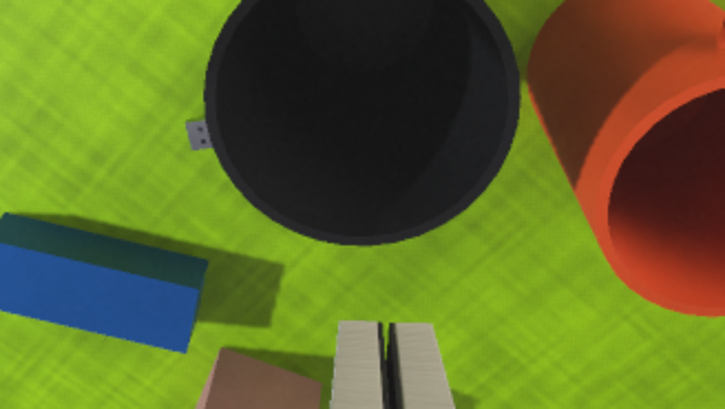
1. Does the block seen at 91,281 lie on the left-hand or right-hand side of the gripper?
left
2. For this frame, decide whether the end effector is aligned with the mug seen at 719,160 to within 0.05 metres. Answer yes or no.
no
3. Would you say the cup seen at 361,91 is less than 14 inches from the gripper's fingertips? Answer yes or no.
yes
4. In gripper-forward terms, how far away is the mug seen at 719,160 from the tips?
about 0.158 metres
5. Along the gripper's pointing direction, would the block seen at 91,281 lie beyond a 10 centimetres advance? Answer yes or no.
yes
